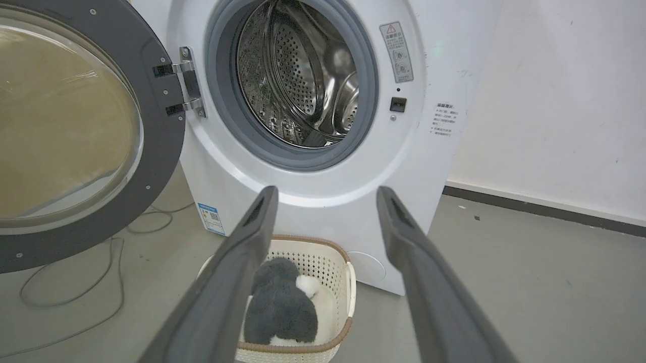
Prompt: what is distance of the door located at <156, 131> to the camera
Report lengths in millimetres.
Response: 461 millimetres

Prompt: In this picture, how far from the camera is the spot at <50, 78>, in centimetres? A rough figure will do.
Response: 29 centimetres

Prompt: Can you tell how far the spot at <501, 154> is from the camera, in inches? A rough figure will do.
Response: 32 inches

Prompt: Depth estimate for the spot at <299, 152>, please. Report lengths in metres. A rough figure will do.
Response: 0.52 metres

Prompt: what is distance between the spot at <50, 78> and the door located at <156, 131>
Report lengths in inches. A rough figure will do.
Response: 7 inches

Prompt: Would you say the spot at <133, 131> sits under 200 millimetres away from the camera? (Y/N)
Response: N

